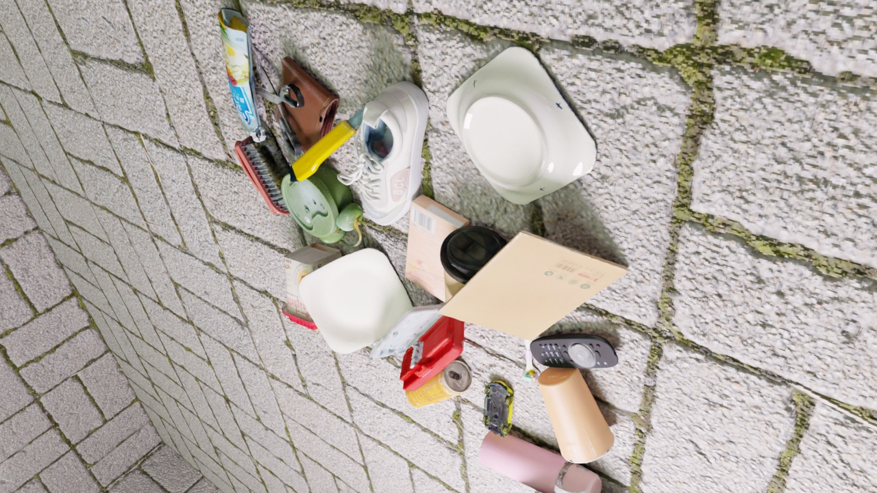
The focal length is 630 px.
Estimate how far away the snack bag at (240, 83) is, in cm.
96.3
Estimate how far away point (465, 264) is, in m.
0.80
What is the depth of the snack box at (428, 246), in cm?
91.4
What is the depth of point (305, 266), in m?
1.06
